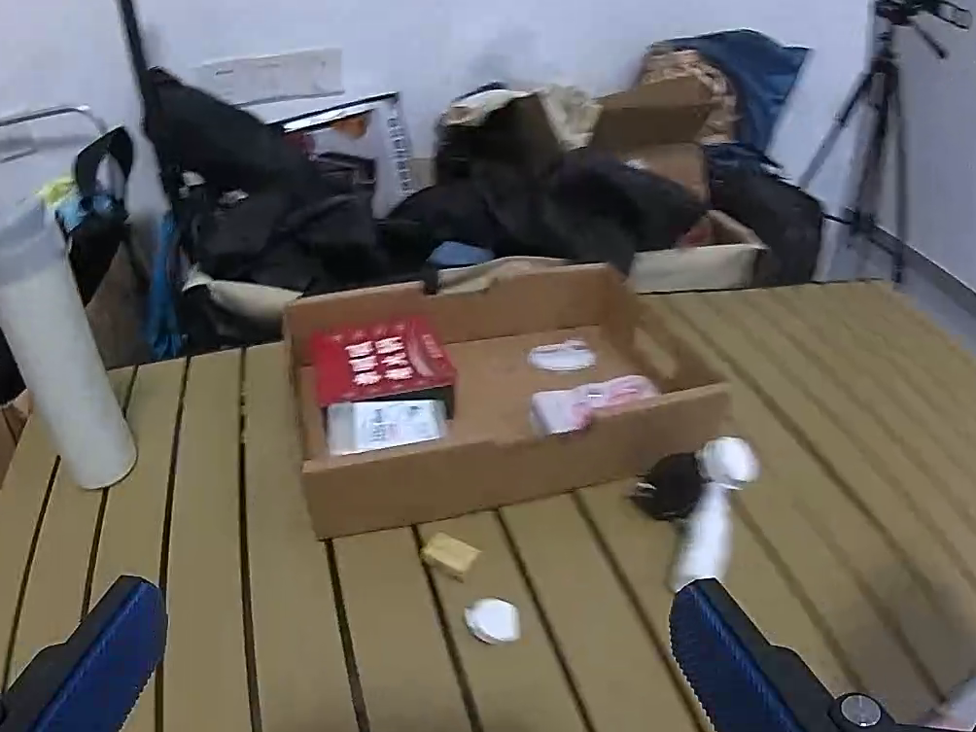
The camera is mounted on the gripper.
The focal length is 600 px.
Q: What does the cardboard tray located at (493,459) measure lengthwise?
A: 32 centimetres
